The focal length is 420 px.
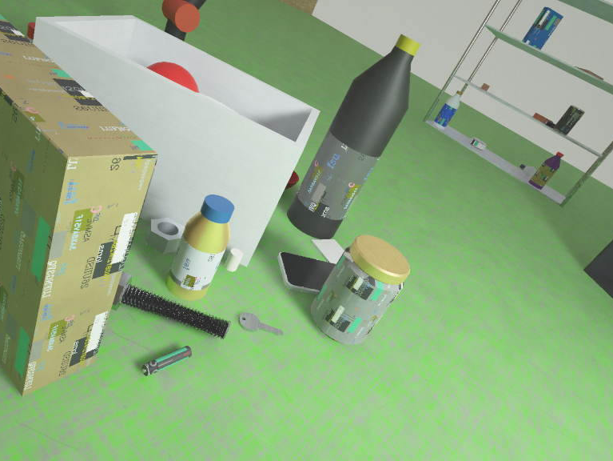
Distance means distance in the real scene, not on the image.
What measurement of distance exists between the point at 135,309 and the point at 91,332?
91mm

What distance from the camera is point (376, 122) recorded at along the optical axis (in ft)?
1.89

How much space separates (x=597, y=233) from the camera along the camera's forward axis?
5.821ft

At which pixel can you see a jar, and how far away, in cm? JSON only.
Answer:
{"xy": [360, 290], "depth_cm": 45.0}

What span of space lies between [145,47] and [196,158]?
9.88 inches

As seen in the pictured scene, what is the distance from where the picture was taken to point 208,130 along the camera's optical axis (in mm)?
456

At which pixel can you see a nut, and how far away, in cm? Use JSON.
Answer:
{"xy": [162, 239], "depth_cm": 47.4}

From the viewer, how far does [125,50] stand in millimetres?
602

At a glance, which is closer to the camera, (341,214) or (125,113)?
(125,113)

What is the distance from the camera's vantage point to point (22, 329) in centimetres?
27.4

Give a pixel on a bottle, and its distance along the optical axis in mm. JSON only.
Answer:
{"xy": [201, 249], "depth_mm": 407}

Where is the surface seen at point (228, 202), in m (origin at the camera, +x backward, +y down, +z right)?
(-0.415, -0.027, -0.077)

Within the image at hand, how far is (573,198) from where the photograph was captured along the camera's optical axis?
7.497ft

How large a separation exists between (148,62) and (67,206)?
1.533ft

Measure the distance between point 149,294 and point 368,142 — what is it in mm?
354

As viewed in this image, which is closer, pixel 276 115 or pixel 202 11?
pixel 276 115

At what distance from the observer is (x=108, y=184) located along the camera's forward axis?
0.24 meters

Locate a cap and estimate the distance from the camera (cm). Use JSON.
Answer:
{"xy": [233, 259], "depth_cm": 50.1}

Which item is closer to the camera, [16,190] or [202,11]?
[16,190]

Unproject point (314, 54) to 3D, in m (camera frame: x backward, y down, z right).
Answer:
(-2.445, -1.024, 0.047)

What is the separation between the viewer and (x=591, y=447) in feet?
1.78
